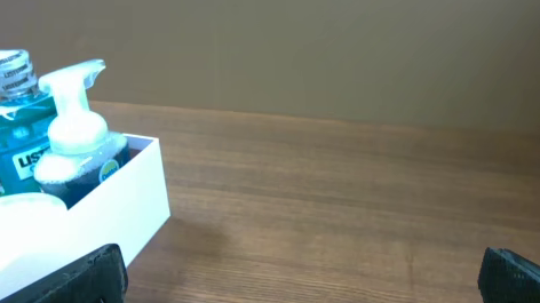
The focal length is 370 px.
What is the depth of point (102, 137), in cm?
31.0
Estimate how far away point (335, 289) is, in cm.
31.5
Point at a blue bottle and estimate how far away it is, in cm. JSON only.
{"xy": [9, 124], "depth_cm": 29.2}
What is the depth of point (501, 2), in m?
0.53
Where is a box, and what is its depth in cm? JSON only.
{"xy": [118, 216], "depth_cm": 30.5}
